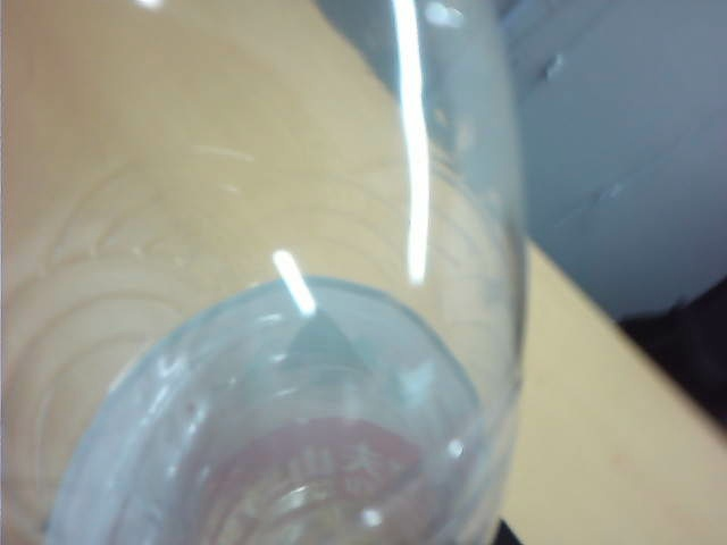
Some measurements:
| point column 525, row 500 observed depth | 352 millimeters |
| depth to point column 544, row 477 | 377 millimeters |
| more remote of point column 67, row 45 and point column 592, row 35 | point column 592, row 35 |
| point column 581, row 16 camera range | 1468 millimeters |
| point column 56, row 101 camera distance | 305 millimeters |
